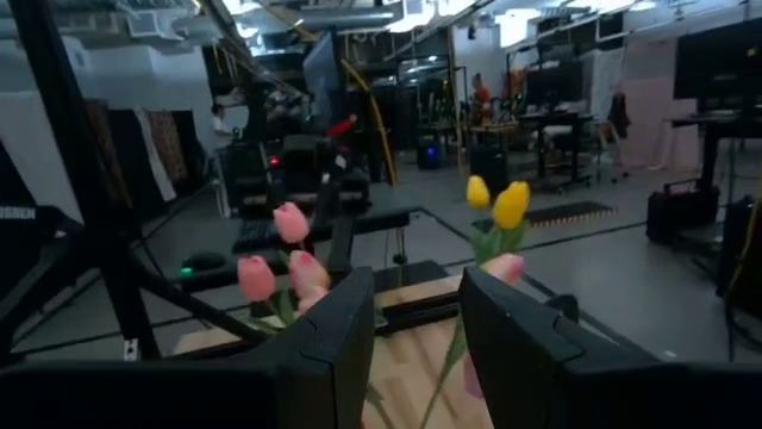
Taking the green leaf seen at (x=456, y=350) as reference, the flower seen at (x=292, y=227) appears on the left side in the photo.
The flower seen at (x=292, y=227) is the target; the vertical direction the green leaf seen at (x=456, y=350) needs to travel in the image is up.
